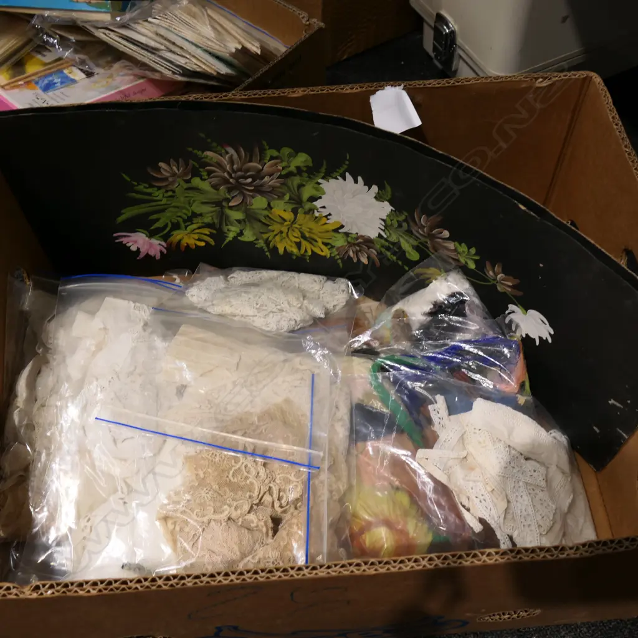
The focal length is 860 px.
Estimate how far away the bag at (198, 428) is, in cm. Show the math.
Edges: (5, 424), (349, 424)
Physical span ≈ 26.2 cm
Apparent span = 349 - 5 = 344 px
Distance from the camera = focal length · physical span / apparent span = 860 · 26.2 / 344 = 65.5 cm
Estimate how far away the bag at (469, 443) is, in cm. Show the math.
Edges: (344, 508), (589, 508)
Physical span ≈ 19.2 cm
Apparent span = 589 - 344 = 245 px
Distance from the camera = focal length · physical span / apparent span = 860 · 19.2 / 245 = 67.4 cm
